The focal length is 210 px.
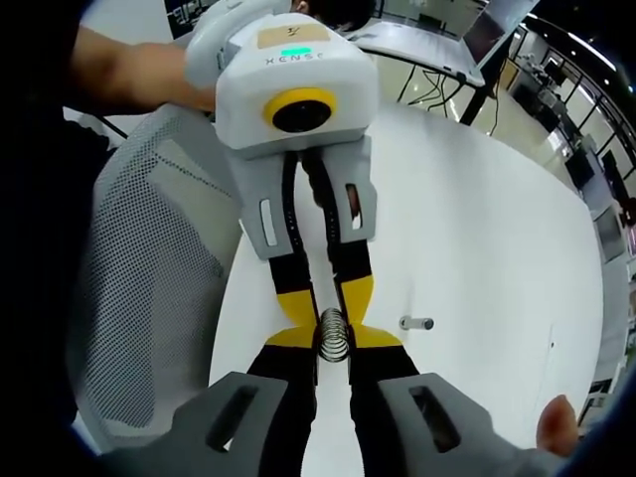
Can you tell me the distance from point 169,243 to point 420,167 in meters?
0.366

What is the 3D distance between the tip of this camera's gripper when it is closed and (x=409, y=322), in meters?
0.112

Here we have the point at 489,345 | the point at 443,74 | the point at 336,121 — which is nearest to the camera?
the point at 336,121

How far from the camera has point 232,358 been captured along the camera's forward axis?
0.638ft

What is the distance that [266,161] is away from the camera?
10.9 cm

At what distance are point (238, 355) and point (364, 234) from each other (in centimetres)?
19.6

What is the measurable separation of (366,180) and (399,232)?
6.29 inches

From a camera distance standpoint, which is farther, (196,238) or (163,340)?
(196,238)

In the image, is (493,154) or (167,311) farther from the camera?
(493,154)

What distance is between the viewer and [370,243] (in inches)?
9.95

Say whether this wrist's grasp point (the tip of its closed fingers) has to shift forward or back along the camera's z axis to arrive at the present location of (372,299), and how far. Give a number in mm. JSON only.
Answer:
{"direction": "forward", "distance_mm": 100}

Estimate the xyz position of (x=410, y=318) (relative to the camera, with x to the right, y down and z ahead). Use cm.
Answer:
(9.2, 8.9, 20.2)

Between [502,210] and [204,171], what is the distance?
47.6 cm

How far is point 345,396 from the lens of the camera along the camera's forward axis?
18.1cm

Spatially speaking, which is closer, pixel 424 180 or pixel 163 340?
pixel 163 340

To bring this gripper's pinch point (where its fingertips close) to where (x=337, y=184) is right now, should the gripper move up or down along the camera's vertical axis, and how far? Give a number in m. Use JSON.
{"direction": "up", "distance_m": 0.091}

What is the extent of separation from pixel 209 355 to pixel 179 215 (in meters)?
0.194

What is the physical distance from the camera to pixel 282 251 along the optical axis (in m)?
0.117

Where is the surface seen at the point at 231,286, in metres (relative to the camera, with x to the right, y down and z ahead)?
(-0.112, 0.060, 0.228)

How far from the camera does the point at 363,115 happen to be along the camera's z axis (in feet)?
0.253

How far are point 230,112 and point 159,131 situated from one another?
6.52 inches

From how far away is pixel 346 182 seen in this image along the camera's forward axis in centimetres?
11.8

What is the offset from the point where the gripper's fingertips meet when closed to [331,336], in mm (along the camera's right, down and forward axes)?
(-1, -4, -13)

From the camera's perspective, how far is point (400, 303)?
0.736 ft

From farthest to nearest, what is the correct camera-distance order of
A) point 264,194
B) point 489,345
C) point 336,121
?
1. point 489,345
2. point 264,194
3. point 336,121

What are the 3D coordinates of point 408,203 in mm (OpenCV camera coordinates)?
(117, -46, 277)

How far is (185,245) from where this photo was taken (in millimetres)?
205
